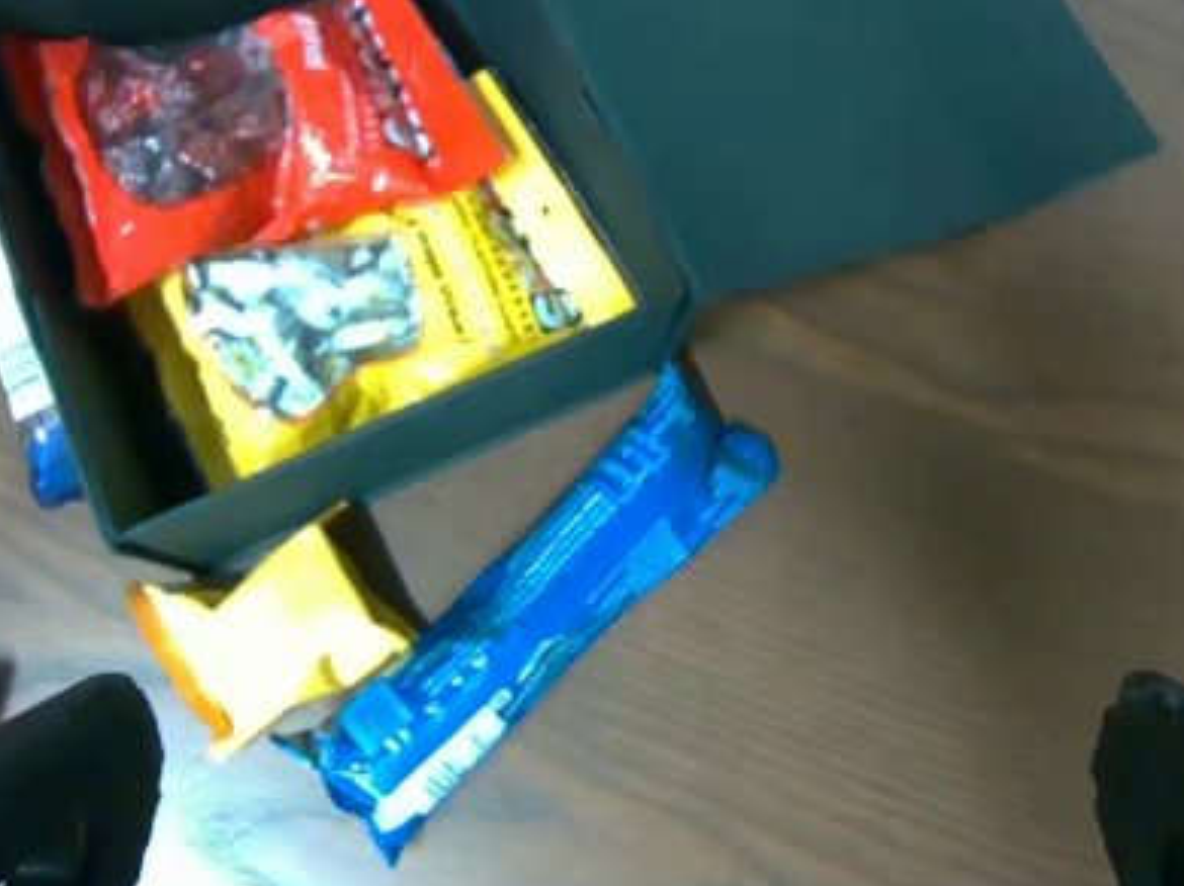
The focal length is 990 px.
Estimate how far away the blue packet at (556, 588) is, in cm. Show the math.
Actual size ~ 16.9 cm
Edge pixels: (334, 803), (724, 428)
Apparent size = sqrt((724 - 334)**2 + (803 - 428)**2) = 541 px
Distance = focal length * actual size / apparent size = 990 * 16.9 / 541 = 30.9 cm
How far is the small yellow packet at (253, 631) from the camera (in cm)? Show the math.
Actual size ~ 6.4 cm
Edge pixels: (172, 676), (353, 577)
Apparent size = sqrt((353 - 172)**2 + (676 - 577)**2) = 206 px
Distance = focal length * actual size / apparent size = 990 * 6.4 / 206 = 30.8 cm
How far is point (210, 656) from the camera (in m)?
0.30
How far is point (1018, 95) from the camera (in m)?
0.41
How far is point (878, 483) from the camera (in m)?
0.37
